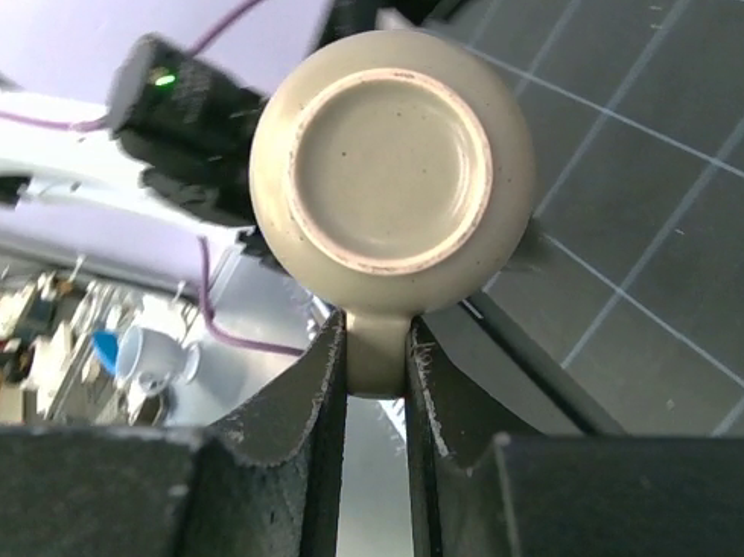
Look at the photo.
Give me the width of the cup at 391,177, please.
2.2 inches
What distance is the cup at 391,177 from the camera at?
4.5 inches
